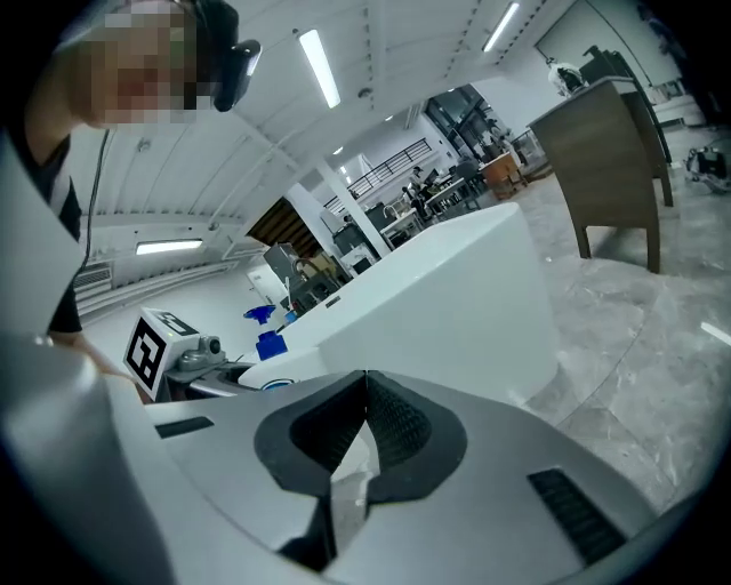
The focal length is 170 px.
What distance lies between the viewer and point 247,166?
2.106 meters

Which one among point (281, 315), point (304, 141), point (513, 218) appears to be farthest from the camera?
point (281, 315)

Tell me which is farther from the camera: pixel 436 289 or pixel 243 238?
pixel 243 238

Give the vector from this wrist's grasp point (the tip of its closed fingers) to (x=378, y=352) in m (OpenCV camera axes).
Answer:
(0.033, 0.093, 0.259)

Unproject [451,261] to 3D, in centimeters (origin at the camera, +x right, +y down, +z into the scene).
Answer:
(16.1, -4.8, 30.7)

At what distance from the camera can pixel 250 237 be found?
12.470 feet

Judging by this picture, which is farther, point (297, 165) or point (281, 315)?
point (281, 315)

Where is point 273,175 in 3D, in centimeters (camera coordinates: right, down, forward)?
(-179.8, -213.4, 274.9)

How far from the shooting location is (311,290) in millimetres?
3286

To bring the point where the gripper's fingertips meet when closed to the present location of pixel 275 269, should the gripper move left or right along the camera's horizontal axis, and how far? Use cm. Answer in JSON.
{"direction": "left", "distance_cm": 208.1}

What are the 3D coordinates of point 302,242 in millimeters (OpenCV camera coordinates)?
(-1814, -1215, 4578)

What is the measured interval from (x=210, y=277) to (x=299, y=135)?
3.861 meters

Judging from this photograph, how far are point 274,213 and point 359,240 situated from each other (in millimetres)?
2243

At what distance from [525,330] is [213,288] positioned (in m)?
5.219

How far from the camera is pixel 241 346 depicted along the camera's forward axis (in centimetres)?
339.0

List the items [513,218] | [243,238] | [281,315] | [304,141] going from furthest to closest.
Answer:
[281,315], [243,238], [304,141], [513,218]

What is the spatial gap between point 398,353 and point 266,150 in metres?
3.310

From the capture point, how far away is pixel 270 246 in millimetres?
4347

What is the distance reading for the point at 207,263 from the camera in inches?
129.72

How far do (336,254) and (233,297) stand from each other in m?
3.015

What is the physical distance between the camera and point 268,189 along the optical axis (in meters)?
2.991

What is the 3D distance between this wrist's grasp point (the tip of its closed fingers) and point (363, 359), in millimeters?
285

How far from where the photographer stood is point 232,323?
3488 millimetres

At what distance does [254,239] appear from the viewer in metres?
4.084

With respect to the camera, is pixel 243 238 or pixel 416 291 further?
pixel 243 238

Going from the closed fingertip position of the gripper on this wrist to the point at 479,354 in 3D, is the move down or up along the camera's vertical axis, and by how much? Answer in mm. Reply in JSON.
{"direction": "down", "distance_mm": 114}

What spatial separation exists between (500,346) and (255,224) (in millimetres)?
4763
